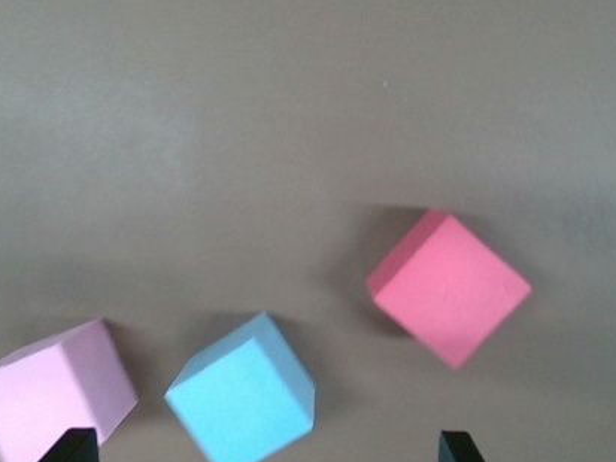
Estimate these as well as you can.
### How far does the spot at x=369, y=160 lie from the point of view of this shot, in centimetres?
35.5 cm.

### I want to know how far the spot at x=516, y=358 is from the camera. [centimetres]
Close to 36.6 cm.

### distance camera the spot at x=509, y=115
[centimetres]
I'd estimate 34.9 cm.

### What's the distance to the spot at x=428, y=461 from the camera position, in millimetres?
375 mm from the camera.

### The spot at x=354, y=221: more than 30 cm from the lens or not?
yes

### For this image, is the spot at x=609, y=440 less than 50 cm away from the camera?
yes

